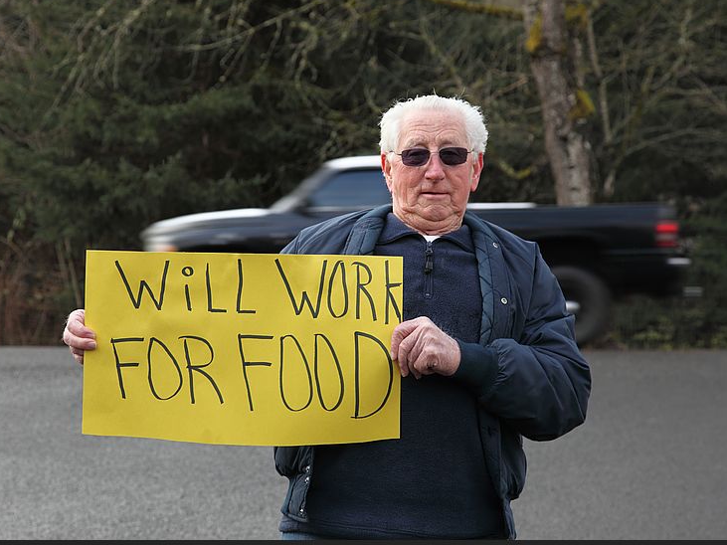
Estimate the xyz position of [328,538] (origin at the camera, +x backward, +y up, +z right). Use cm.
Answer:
(-227, -58, -8)

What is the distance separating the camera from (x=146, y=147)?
16.6 metres

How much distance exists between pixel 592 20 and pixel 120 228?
833 cm

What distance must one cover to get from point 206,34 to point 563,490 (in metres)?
11.9

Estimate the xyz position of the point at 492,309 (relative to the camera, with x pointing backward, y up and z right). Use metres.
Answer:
(-2.23, -0.08, 0.28)

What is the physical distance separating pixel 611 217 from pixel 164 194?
7.88 meters

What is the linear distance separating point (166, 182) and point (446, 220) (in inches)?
550

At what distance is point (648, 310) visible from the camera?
49.3 feet

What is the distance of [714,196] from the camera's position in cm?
1772

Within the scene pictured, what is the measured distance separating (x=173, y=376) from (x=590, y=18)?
14.9m

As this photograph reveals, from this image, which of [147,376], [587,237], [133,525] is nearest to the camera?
[147,376]

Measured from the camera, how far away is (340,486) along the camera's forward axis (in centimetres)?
226

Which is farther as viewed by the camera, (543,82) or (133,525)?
(543,82)

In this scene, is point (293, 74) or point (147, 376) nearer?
point (147, 376)

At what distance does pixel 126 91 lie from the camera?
1705 cm

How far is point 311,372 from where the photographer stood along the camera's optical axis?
2284 millimetres

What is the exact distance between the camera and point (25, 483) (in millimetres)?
6389

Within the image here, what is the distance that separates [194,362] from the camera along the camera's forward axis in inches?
91.3

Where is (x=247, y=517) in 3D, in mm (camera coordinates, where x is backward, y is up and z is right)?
(-5789, -1370, -650)

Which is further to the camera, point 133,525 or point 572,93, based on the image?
point 572,93

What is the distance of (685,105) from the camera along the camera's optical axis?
17.0 meters

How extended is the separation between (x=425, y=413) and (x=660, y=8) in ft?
50.0

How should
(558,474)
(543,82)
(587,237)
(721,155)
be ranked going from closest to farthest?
(558,474) < (587,237) < (543,82) < (721,155)
